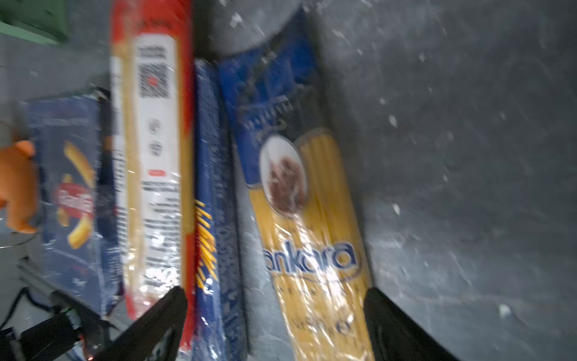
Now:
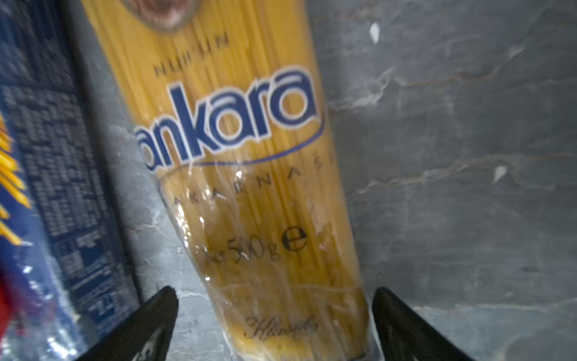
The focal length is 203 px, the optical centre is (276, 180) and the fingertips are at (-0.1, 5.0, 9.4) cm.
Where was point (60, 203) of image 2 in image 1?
[225, 276]
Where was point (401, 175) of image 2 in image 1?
[422, 294]
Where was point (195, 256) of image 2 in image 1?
[288, 321]
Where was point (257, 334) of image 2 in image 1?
out of view
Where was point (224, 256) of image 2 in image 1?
[303, 326]
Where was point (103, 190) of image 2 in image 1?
[239, 267]
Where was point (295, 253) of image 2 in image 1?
[343, 335]
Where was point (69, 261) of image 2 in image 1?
[225, 307]
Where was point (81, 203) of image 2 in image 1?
[231, 276]
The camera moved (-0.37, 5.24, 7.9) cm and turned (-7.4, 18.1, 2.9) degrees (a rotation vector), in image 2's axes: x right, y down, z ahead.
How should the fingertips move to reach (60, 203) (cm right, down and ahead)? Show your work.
In image 1: (225, 276)
Lens distortion: small
Without the rotation = (225, 276) rotated by (7.4, -18.1, -2.9) degrees = (159, 260)
Shift in x = 159 − 60 = 99 px
Pixels from centre = 159 − 276 = -117 px
Depth = (focal length × move right − pixels from centre × move ahead) ÷ shift = (203 × (-0.37) − (-117) × 7.9) ÷ 99 = (-75.11 − (-924.3)) ÷ 99 = 849.19 ÷ 99 = 8.6 cm
Right of the camera = (x − centre x) × depth ÷ focal length = (60 − 276) × 8.6 ÷ 203 = -9.2 cm
Down from the camera = (y − centre y) × depth ÷ focal length = (203 − 180) × 8.6 ÷ 203 = 1.0 cm
From the fingertips = (right, down, depth) − fingertips = (-9.2, 1.0, 8.6) − (-0.1, 5.0, 9.4) = (-9.1, -4.0, -0.8) cm
If I closed now, would that point be between the fingertips? no
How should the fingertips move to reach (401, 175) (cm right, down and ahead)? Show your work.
In image 1: (422, 294)
Lens distortion: small, but non-square pixels can throw off triangulation
Estimated depth ≈ 9.5 cm
Right of the camera = (x − centre x) × depth ÷ focal length = (401 − 276) × 9.5 ÷ 203 = 5.8 cm
Down from the camera = (y − centre y) × depth ÷ focal length = (175 − 180) × 9.5 ÷ 203 = -0.2 cm
From the fingertips = (right, down, depth) − fingertips = (5.8, -0.2, 9.5) − (-0.1, 5.0, 9.4) = (5.9, -5.2, 0.1) cm
If I closed now, would that point be between the fingertips? no
